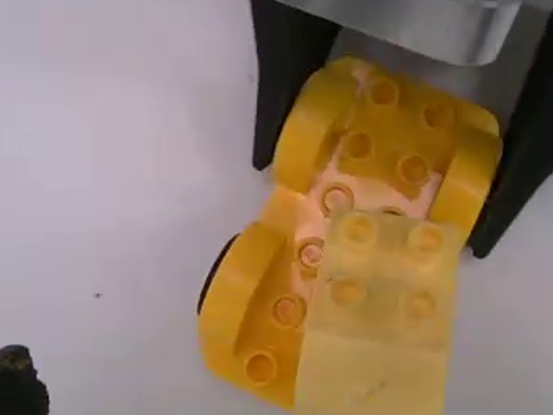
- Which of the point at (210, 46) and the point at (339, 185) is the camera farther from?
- That's the point at (210, 46).
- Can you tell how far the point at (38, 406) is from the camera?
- About 10 cm.
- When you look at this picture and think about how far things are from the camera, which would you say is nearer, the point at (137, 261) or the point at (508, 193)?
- The point at (508, 193) is nearer the lens.
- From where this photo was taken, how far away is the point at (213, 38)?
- Depth: 20 cm.
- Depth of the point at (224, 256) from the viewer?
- That's 17 cm.
